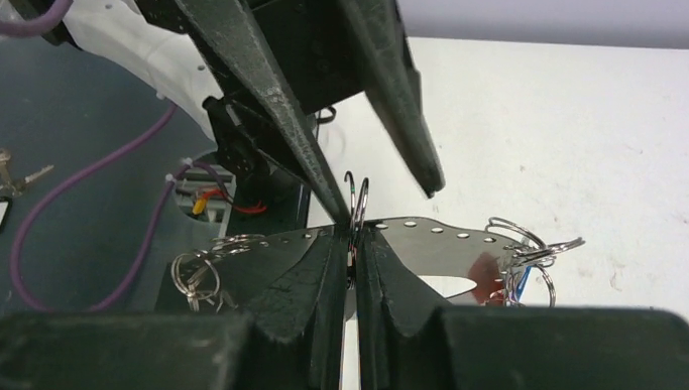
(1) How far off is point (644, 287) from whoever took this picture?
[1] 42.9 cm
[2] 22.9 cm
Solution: [1]
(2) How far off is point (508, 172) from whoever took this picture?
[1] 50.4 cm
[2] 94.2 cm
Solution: [1]
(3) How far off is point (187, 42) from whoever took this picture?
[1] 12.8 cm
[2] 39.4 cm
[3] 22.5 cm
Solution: [2]
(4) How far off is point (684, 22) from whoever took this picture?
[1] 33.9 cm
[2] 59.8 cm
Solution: [2]
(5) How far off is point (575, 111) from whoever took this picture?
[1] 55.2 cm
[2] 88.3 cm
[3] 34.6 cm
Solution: [1]
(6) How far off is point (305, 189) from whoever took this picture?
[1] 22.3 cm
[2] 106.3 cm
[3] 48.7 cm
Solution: [3]
